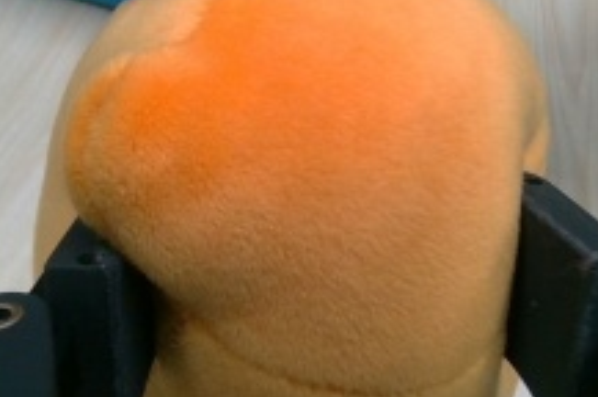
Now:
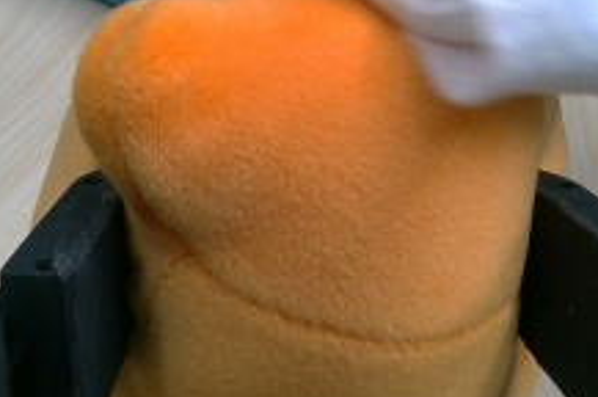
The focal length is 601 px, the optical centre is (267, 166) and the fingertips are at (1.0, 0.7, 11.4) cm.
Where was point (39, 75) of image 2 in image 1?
[24, 80]
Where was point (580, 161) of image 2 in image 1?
[558, 92]
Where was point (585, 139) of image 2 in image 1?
[563, 68]
